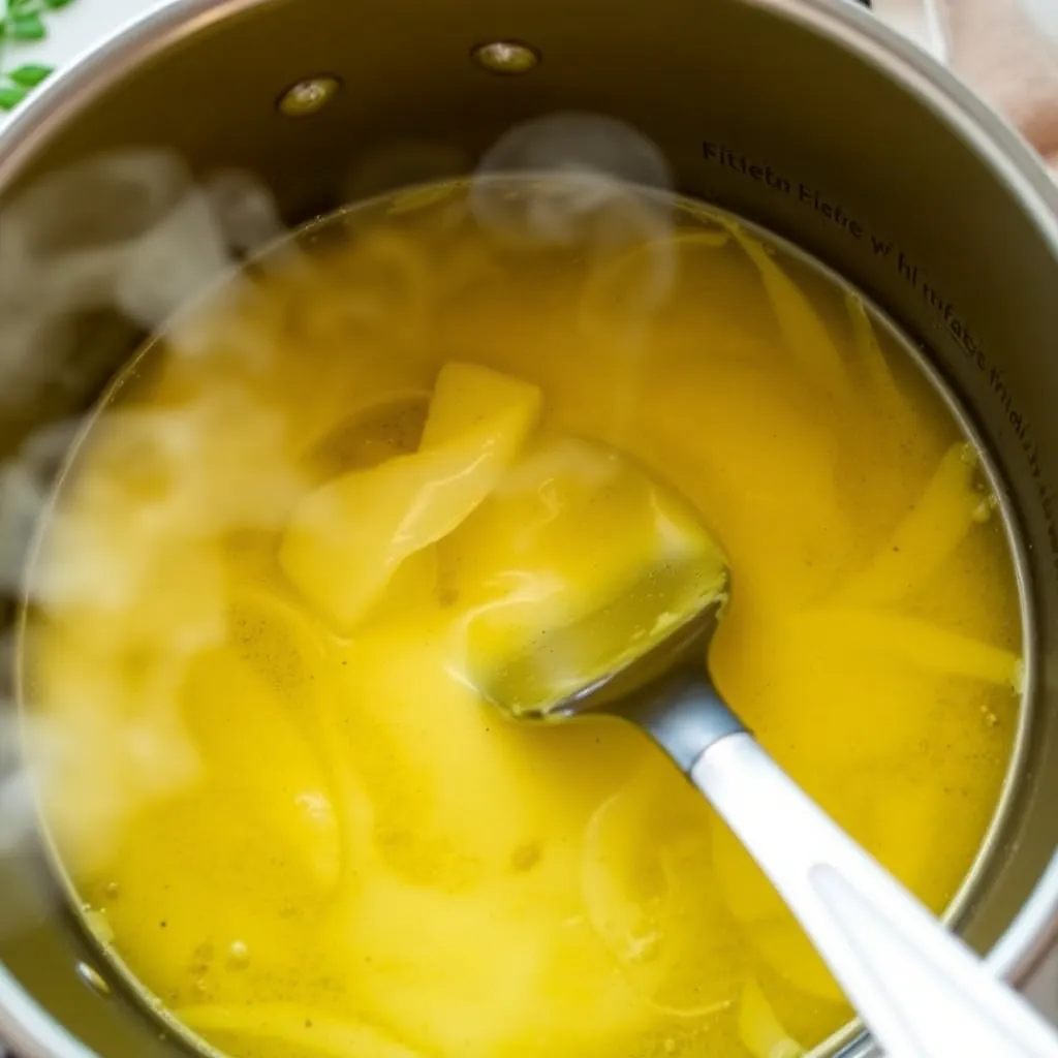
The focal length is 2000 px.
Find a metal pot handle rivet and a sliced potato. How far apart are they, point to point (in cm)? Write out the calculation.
Metal pot handle rivet: at (505, 57), depth ≈ 42.9 cm
Sliced potato: at (406, 493), depth ≈ 44.1 cm
Gap in the image plane ≈ 9.6 cm
Depth gap = 44.1 − 42.9 = 1.2 cm
Straight-line distance = √(gap in the image plane² + depth gap²) = √(9.6² + 1.2²) = 9.7 cm
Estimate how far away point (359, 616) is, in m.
0.435
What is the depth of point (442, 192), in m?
0.475
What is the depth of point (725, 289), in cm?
46.1
